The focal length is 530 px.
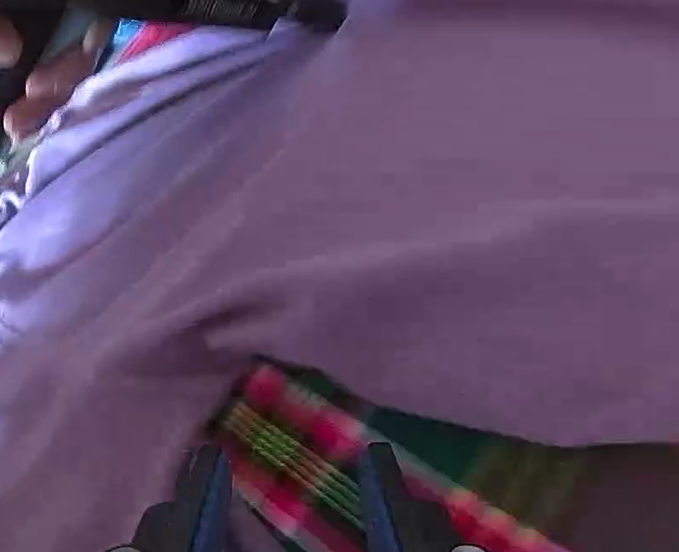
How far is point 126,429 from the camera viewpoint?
16.5 centimetres

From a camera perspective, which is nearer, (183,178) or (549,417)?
(549,417)

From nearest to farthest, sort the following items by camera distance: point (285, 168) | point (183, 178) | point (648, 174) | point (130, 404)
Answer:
point (648, 174)
point (130, 404)
point (285, 168)
point (183, 178)

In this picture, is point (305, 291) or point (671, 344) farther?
point (305, 291)

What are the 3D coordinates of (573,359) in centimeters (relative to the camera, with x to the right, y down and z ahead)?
(6.1, 2.0, 12.6)

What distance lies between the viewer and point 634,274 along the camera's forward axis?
0.419ft

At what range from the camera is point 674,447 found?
10.9 cm

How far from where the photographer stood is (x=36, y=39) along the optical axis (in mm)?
151

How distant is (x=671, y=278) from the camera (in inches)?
4.85

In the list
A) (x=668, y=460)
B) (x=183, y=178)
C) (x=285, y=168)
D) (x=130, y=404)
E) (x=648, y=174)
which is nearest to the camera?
(x=668, y=460)

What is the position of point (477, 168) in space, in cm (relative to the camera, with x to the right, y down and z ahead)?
(4.6, -3.6, 16.8)

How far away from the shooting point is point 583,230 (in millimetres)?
138

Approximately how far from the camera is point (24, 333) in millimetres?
216

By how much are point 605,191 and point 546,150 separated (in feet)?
0.084

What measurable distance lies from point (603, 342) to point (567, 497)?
4.0 centimetres

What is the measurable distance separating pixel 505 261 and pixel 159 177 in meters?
0.162

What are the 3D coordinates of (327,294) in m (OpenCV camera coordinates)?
(-0.003, 0.006, 0.160)

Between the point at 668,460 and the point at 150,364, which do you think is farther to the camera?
the point at 150,364

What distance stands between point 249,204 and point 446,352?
9.6 centimetres

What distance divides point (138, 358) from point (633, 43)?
8.89 inches

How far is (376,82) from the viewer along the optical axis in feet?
0.688

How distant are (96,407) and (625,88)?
0.739ft

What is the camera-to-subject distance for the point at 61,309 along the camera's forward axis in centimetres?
21.3
